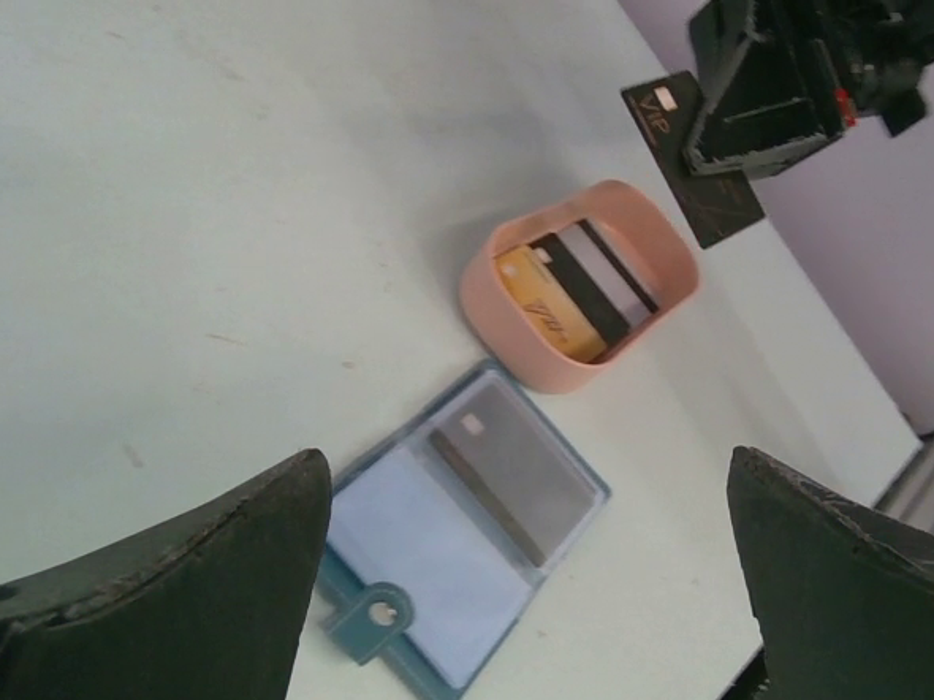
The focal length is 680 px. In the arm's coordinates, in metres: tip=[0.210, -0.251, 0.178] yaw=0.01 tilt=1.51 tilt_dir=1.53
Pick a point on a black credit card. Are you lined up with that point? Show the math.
Black credit card: at (713, 206)
Going straight down, the gripper lands at: (287, 636)
Gap right in the image ≈ 0.123 m
Gap up in the image ≈ 0.188 m
Image right, in the arm's axes = (cos(yaw), sin(yaw)) = (cos(0.01), sin(0.01)) = (1.000, 0.010)
Image up, in the arm's axes = (-sin(yaw), cos(yaw)) = (-0.010, 1.000)
Move = gap right · image right + gap up · image up = 0.123 · (1.000, 0.010) + 0.188 · (-0.010, 1.000) = (0.121, 0.189) m
Goal = tip + move = (0.210, -0.251) + (0.121, 0.189) = (0.331, -0.062) m
Length of the move = √(0.121² + 0.189²) = 0.224 m
Lined up (within 0.02 m)? 0.224 ≥ 0.02, so no
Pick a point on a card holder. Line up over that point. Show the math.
Card holder: at (401, 547)
Going straight down, the gripper lands at: (287, 636)
Gap right in the image ≈ 0.037 m
Gap up in the image ≈ 0.041 m
Image right, in the arm's axes = (cos(yaw), sin(yaw)) = (cos(0.01), sin(0.01)) = (1.000, 0.010)
Image up, in the arm's axes = (-sin(yaw), cos(yaw)) = (-0.010, 1.000)
Move = gap right · image right + gap up · image up = 0.037 · (1.000, 0.010) + 0.041 · (-0.010, 1.000) = (0.037, 0.041) m
Goal = tip + move = (0.210, -0.251) + (0.037, 0.041) = (0.247, -0.210) m
Length of the move = √(0.037² + 0.041²) = 0.055 m
Lined up to begin with (within 0.02 m)? 0.055 ≥ 0.02, so no
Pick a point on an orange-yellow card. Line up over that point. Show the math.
Orange-yellow card: at (543, 301)
Going straight down, the gripper lands at: (287, 636)
Gap right in the image ≈ 0.111 m
Gap up in the image ≈ 0.215 m
Image right, in the arm's axes = (cos(yaw), sin(yaw)) = (cos(0.01), sin(0.01)) = (1.000, 0.010)
Image up, in the arm's axes = (-sin(yaw), cos(yaw)) = (-0.010, 1.000)
Move = gap right · image right + gap up · image up = 0.111 · (1.000, 0.010) + 0.215 · (-0.010, 1.000) = (0.109, 0.216) m
Goal = tip + move = (0.210, -0.251) + (0.109, 0.216) = (0.319, -0.035) m
Length of the move = √(0.109² + 0.216²) = 0.242 m
Lined up to begin with (within 0.02 m)? 0.242 ≥ 0.02, so no
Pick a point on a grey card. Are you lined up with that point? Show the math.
Grey card: at (515, 471)
Going straight down, the gripper lands at: (287, 636)
Gap right in the image ≈ 0.093 m
Gap up in the image ≈ 0.092 m
Image right, in the arm's axes = (cos(yaw), sin(yaw)) = (cos(0.01), sin(0.01)) = (1.000, 0.010)
Image up, in the arm's axes = (-sin(yaw), cos(yaw)) = (-0.010, 1.000)
Move = gap right · image right + gap up · image up = 0.093 · (1.000, 0.010) + 0.092 · (-0.010, 1.000) = (0.092, 0.093) m
Goal = tip + move = (0.210, -0.251) + (0.092, 0.093) = (0.302, -0.158) m
Length of the move = √(0.092² + 0.093²) = 0.131 m
Lined up (within 0.02 m)? 0.131 ≥ 0.02, so no
